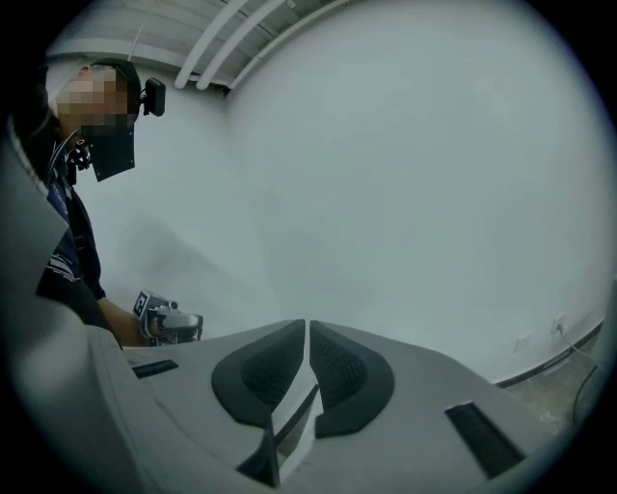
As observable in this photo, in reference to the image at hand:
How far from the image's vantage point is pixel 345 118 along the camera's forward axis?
2.007 ft

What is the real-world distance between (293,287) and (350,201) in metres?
0.597

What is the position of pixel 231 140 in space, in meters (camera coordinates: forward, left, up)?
(1.058, 0.699, 0.951)

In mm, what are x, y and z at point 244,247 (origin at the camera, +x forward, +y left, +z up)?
(934, 437, -14)

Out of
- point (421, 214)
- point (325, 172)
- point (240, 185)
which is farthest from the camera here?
point (240, 185)

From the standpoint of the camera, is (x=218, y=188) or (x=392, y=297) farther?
(x=218, y=188)

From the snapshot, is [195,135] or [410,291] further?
[195,135]

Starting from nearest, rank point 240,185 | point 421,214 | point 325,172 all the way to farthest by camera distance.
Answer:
point 421,214 → point 325,172 → point 240,185

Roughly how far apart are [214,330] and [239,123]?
5.219ft

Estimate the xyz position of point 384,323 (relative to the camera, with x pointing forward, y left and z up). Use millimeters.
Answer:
(638, -379, -396)

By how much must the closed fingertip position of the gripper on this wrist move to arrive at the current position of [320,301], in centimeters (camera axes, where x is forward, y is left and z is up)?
(69.7, -7.2, -26.9)

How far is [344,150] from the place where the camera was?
0.646 meters

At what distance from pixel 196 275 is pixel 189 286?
0.066 metres

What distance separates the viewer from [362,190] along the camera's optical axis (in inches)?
24.85

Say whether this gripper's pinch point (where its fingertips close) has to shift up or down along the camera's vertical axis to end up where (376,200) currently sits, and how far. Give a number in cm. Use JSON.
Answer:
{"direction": "up", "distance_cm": 25.7}

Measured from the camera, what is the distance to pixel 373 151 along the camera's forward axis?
1.900 ft

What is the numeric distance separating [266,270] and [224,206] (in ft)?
1.733

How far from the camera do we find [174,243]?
59.3cm

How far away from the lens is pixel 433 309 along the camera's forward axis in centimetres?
52.3

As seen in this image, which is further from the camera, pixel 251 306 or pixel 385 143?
pixel 251 306

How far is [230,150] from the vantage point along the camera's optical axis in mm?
1059

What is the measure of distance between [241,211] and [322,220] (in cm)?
62.6

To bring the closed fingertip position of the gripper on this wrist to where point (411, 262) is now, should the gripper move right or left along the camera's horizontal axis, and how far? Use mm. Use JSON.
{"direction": "right", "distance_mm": 454}

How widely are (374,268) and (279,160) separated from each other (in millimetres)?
849

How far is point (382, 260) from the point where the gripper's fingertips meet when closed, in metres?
0.620

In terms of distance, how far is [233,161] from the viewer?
3.442 feet

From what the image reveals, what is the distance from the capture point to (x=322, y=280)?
30.88 inches
